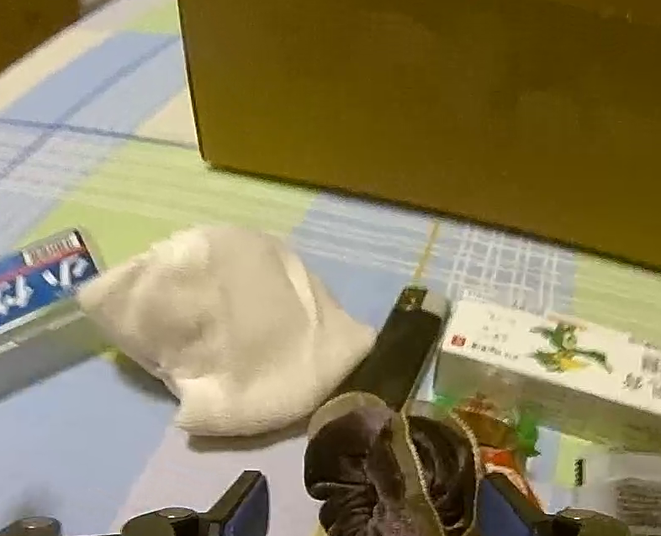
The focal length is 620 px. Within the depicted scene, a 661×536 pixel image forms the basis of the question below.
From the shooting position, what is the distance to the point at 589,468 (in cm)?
20.1

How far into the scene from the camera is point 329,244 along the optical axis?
0.323 m

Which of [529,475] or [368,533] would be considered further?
[529,475]

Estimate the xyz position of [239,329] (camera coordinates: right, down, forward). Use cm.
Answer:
(-3.3, 2.2, 22.6)

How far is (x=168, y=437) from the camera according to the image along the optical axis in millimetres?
234

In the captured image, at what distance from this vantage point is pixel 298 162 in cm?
35.1

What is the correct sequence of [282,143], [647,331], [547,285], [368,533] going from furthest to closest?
[282,143]
[547,285]
[647,331]
[368,533]

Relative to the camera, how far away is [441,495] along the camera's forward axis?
14.0 cm

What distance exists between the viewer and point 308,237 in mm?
328

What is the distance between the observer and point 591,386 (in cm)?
21.7

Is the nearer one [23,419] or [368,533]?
[368,533]

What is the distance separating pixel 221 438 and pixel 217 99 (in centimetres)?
19.5

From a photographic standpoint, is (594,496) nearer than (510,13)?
Yes

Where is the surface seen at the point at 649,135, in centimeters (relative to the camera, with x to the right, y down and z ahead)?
(14.3, -6.3, 25.7)

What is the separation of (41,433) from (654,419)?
0.242 metres

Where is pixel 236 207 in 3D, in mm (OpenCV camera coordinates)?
(-52, -34, 349)

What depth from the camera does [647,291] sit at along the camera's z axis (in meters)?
0.292

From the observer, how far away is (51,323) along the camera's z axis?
0.248m

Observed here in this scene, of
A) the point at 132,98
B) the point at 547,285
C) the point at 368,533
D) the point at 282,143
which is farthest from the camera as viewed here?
the point at 132,98

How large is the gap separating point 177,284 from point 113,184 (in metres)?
0.179

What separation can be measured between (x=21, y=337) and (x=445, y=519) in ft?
0.628

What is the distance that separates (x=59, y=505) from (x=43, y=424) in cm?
4.1

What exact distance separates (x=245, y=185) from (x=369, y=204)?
0.245ft
